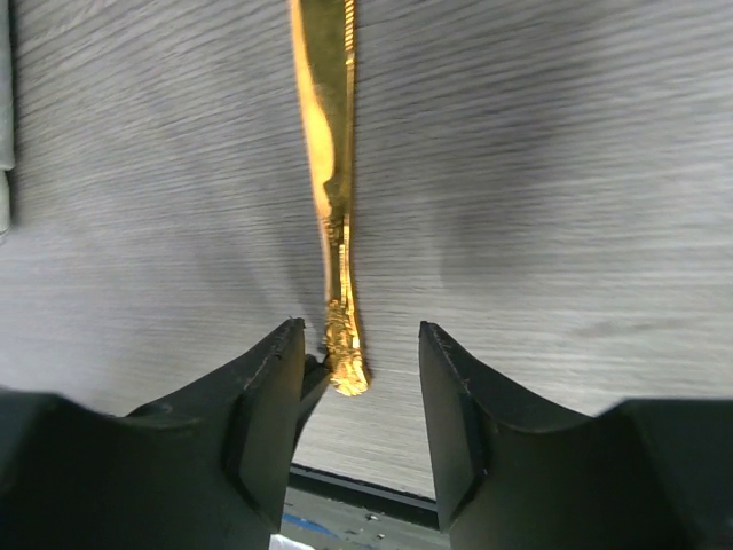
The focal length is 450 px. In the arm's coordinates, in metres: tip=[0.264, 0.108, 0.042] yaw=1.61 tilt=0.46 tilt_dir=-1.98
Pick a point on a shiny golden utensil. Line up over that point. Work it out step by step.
Shiny golden utensil: pixel (322, 23)
Where the gripper would land: (394, 275)
Gap right in the image ≈ -0.023 m
Gap up in the image ≈ 0.084 m
Image right, in the arm's axes = (cos(yaw), sin(yaw)) = (cos(1.61), sin(1.61)) = (-0.039, 0.999)
Image up, in the arm's axes = (-sin(yaw), cos(yaw)) = (-0.999, -0.039)
Move = gap right * image right + gap up * image up = -0.023 * (-0.039, 0.999) + 0.084 * (-0.999, -0.039) = (-0.083, -0.026) m
Goal = tip + move = (0.264, 0.108) + (-0.083, -0.026) = (0.181, 0.082) m
Length of the move = sqrt((-0.083)^2 + (-0.026)^2) = 0.087 m
Already lined up (within 0.02 m)? 0.087 >= 0.02, so no
